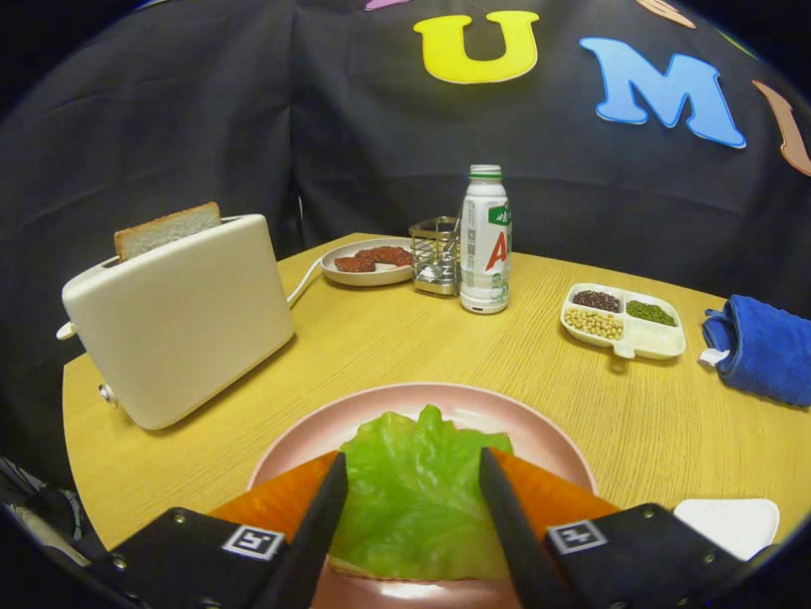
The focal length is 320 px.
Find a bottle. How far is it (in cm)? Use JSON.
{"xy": [484, 239], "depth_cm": 34.9}
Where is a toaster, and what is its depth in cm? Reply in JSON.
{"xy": [181, 321], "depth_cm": 21.5}
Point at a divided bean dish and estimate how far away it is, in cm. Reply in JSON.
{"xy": [623, 321], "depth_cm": 32.0}
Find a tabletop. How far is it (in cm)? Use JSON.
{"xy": [387, 345], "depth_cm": 34.8}
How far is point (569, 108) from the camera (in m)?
0.43
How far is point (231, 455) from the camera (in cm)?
20.8
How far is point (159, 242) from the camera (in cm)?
20.4
